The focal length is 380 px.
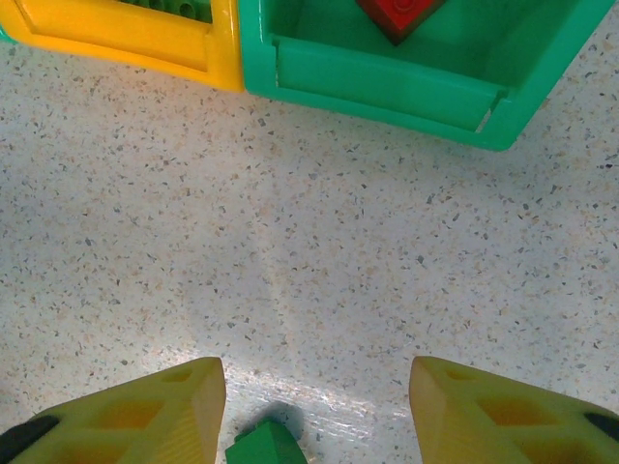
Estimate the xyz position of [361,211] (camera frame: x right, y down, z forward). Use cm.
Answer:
(2.7, -1.3, 20.2)

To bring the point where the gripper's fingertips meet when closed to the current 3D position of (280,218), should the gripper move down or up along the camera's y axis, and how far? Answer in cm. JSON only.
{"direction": "up", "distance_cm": 4.4}

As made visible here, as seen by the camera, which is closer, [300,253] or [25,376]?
[300,253]

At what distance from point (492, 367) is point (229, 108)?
0.650 feet

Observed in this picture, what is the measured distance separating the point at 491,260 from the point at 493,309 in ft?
0.086

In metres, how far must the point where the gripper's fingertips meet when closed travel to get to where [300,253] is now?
0.117

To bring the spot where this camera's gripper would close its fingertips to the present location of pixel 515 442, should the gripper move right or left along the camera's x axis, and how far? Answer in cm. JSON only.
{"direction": "right", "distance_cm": 2.9}

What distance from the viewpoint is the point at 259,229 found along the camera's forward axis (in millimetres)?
209

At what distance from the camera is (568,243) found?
191 millimetres

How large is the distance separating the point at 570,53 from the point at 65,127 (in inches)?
9.74

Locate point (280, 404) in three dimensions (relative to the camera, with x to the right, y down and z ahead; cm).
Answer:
(-1.8, 9.6, 21.5)

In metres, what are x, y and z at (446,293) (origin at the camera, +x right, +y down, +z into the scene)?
(0.071, 0.030, 0.199)

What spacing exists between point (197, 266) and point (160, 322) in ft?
0.135

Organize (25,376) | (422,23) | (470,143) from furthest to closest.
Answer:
(25,376), (422,23), (470,143)

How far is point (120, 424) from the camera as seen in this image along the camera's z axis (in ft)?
0.235

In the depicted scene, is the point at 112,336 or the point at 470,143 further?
the point at 112,336

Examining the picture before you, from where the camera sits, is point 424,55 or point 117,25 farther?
point 424,55

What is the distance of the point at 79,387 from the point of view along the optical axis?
0.750ft

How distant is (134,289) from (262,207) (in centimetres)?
9.0

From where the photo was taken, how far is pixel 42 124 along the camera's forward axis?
21.9 centimetres

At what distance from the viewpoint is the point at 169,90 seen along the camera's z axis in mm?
209

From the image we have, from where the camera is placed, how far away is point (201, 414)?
0.076 metres

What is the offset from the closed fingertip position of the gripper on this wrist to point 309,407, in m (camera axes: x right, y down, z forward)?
(-0.002, 0.062, 0.120)

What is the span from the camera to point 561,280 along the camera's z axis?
0.192 m

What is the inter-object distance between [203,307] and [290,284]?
5.2 centimetres

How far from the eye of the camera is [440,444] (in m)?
0.073

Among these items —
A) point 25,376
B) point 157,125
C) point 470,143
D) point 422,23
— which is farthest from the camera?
point 25,376
